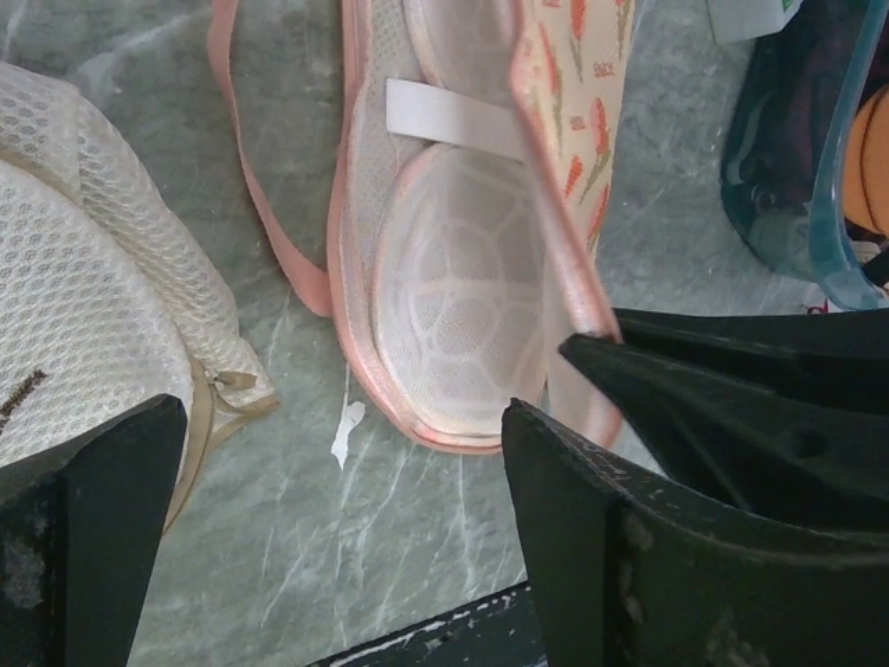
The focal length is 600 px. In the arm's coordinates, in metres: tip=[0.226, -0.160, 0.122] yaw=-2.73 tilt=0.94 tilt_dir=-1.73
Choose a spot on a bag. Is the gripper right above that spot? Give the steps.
Bag: at (459, 288)
Where the gripper would land: (206, 357)
Error right in the picture: about 0.142 m
Error up in the picture: about 0.021 m
Picture right, in the arm's axes = (cos(yaw), sin(yaw)) = (cos(-2.73), sin(-2.73)) = (-0.916, -0.400)
Picture up, in the arm's axes = (-sin(yaw), cos(yaw)) = (0.400, -0.916)
Move = error right * picture right + error up * picture up = 0.142 * (-0.916, -0.400) + 0.021 * (0.400, -0.916) = (-0.122, -0.076) m
Target = tip + move = (0.226, -0.160) + (-0.122, -0.076) = (0.104, -0.236) m
Length of the move = sqrt((-0.122)^2 + (-0.076)^2) = 0.144 m
Lined up (within 0.02 m)? 0.144 >= 0.02, so no
